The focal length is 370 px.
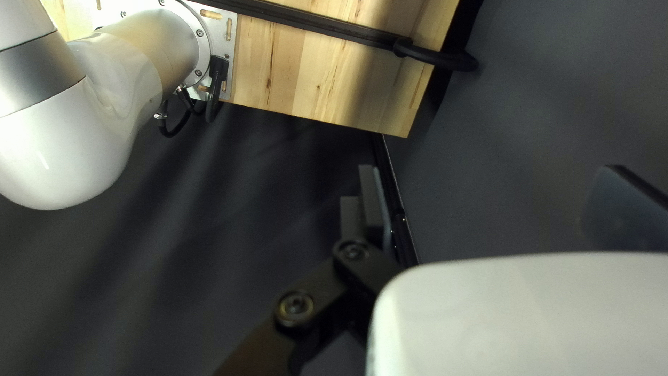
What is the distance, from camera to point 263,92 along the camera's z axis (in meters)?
0.556

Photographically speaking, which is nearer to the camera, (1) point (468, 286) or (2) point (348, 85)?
(1) point (468, 286)

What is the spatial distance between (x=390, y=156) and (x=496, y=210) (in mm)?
412

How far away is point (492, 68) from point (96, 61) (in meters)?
0.492

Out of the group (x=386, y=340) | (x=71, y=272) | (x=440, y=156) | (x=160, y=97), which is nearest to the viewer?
(x=386, y=340)

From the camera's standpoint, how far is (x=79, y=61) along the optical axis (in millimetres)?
294

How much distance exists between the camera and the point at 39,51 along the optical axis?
0.246 metres

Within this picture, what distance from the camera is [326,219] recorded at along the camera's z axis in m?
0.724

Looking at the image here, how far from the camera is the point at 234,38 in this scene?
50.6cm

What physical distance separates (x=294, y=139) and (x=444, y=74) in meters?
0.372

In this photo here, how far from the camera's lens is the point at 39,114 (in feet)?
0.827

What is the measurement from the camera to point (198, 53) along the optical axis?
511 mm

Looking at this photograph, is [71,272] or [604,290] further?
[71,272]

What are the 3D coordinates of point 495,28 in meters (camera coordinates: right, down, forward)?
(0.238, -0.227, 0.534)

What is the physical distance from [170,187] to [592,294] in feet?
2.385

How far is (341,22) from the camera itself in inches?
19.65

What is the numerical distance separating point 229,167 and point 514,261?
0.739m

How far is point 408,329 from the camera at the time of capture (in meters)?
0.067

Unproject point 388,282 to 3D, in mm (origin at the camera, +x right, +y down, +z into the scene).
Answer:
(13, 22, 85)

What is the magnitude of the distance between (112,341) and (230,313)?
0.157m

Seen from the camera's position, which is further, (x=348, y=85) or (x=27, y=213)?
(x=27, y=213)

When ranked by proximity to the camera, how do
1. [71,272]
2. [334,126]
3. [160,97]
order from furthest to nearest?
[334,126] → [71,272] → [160,97]

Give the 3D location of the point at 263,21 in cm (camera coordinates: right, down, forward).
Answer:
(-9.2, -22.2, 50.0)
